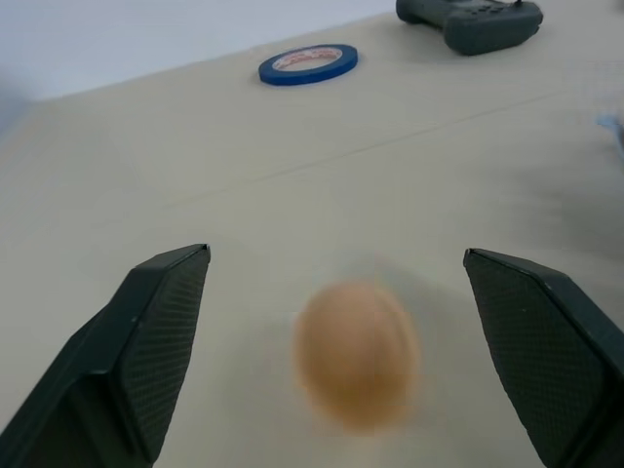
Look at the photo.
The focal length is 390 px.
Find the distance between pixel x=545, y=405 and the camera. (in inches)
2.7 inches.
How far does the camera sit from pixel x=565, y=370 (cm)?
6.3 centimetres.
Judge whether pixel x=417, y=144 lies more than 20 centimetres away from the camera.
Yes.
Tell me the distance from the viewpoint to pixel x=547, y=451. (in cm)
6.8 centimetres.
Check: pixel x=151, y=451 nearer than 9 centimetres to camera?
Yes.
